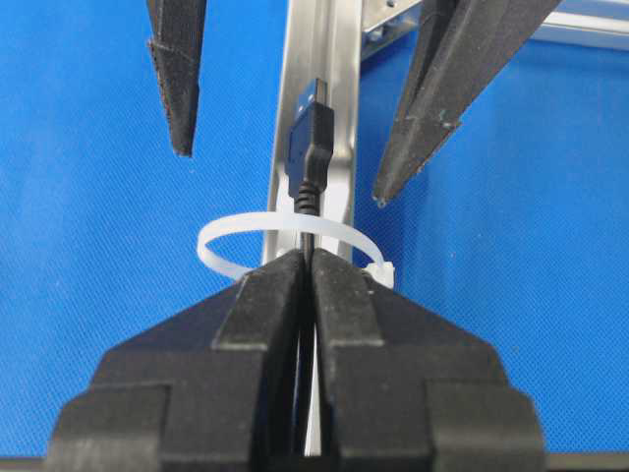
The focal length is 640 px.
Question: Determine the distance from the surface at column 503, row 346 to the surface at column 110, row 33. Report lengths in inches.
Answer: It's about 8.2 in.

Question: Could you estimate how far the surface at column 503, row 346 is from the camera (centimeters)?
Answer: Depth: 23.1 cm.

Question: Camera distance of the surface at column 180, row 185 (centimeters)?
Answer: Roughly 24.9 cm.

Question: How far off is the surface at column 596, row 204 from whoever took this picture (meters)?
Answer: The surface at column 596, row 204 sits about 0.261 m away.

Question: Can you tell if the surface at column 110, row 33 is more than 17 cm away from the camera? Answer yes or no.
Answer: Yes

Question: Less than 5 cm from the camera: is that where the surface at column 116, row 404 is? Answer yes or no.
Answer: No

